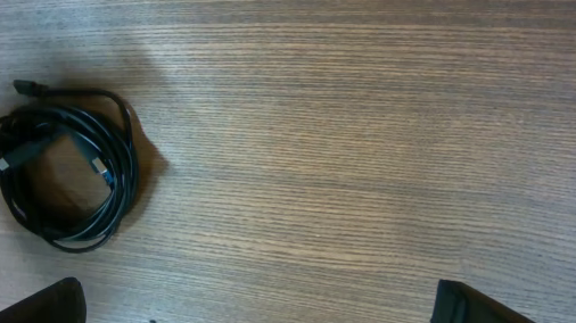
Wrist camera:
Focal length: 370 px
### Estimate how far from the lens the coil at pixel (70, 181) is. Report lengths in centimeters. Return JSON.
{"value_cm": 25.9}

### What depth would a depth sensor at the camera report for the surface at (26, 192)? Report lengths in centimeters. Return JSON.
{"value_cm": 25.8}

### Is the distance from the camera to the surface at (210, 289) smaller than the distance from the camera to the surface at (559, 148)? Return JSON.
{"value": false}

### How far is the surface at (559, 148) from the coil at pixel (70, 181)? Report lengths in centimeters. Return JSON.
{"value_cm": 31.5}

